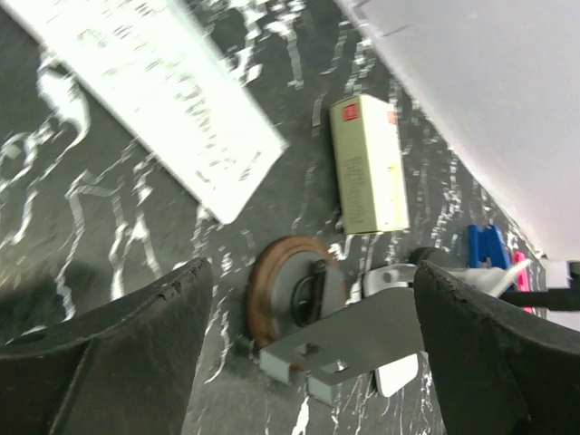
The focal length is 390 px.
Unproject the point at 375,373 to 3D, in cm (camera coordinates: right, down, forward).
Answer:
(7.5, 13.6, 33.3)

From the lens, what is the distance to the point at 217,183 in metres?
0.238

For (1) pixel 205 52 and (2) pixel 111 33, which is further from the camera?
(1) pixel 205 52

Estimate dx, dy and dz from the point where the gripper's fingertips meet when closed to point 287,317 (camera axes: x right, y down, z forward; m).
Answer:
(-0.010, 0.047, 0.111)

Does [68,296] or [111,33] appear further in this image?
[111,33]

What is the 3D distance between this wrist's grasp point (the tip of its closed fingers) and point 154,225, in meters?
0.103

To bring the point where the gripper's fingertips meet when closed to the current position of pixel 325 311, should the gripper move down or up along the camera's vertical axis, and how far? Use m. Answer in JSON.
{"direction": "down", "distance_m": 0.046}

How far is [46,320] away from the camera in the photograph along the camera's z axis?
0.173 metres

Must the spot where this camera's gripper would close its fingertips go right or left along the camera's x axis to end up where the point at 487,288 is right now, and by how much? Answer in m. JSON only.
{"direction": "right", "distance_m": 0.130}

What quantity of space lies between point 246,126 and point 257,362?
15.3 centimetres

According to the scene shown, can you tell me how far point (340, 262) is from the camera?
31.9 centimetres

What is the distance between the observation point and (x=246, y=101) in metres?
0.268

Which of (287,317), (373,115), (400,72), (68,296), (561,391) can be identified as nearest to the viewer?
(561,391)

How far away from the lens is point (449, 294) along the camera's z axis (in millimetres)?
107

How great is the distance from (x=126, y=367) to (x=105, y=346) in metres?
0.011

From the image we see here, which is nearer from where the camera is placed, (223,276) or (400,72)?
(223,276)

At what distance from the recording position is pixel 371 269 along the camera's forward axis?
0.351 meters

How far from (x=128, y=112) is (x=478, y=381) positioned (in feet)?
0.647

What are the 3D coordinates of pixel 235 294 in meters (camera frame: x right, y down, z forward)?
(-0.033, 0.047, 0.244)

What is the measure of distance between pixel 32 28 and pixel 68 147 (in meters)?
0.054

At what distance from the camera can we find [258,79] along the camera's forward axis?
0.921 ft

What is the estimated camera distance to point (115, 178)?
20.1 cm

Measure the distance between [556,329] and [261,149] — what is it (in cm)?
21.6

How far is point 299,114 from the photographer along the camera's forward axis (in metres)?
0.307

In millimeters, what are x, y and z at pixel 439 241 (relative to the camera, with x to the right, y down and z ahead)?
(180, 29, 460)

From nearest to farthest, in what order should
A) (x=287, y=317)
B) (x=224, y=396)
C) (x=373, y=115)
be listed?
(x=224, y=396) → (x=287, y=317) → (x=373, y=115)

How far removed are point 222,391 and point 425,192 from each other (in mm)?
323
